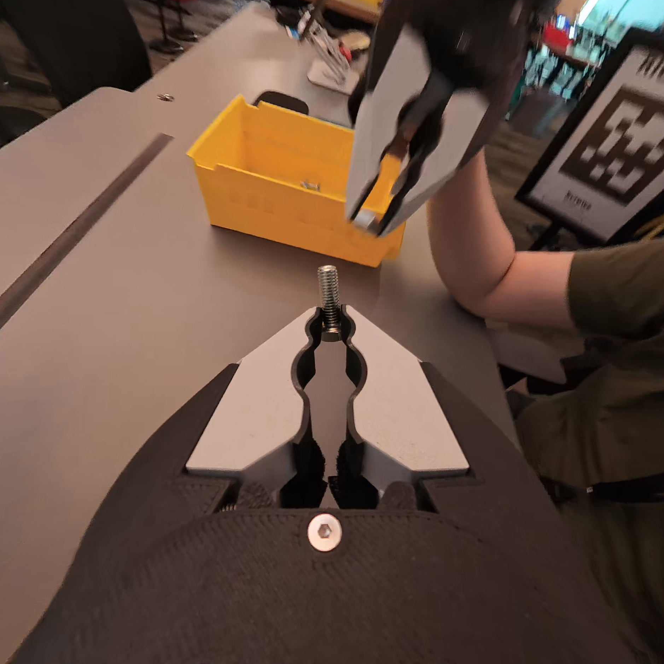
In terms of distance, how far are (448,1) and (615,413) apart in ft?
1.419

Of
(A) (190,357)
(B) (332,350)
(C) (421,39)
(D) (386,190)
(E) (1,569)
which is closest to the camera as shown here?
(C) (421,39)

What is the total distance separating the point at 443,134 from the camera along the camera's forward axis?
171 mm

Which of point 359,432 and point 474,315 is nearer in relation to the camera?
point 359,432

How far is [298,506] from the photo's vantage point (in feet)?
0.847

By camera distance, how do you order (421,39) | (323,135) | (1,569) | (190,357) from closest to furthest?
(421,39) → (1,569) → (190,357) → (323,135)

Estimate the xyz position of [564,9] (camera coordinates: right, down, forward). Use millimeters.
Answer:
(2698, -3750, 3333)

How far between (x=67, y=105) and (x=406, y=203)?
0.883m

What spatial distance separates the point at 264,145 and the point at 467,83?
0.429 metres

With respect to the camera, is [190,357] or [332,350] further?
[332,350]

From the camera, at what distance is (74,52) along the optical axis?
638 mm

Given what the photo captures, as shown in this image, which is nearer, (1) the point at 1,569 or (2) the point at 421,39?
(2) the point at 421,39

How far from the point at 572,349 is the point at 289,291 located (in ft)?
5.796

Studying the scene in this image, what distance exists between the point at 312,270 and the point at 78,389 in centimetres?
30.1

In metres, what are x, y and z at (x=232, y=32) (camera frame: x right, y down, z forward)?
(-0.351, -1.054, 1.016)

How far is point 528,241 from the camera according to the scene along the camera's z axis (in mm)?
2021

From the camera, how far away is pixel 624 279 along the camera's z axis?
0.313 metres

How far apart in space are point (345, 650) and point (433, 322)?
42.0 centimetres

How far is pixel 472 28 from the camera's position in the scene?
162 mm

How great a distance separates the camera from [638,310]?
1.020 feet

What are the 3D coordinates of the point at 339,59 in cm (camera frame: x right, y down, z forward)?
(2.6, -96.8, 102.1)

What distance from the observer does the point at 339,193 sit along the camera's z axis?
1.821ft

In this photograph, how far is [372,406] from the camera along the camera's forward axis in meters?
0.079
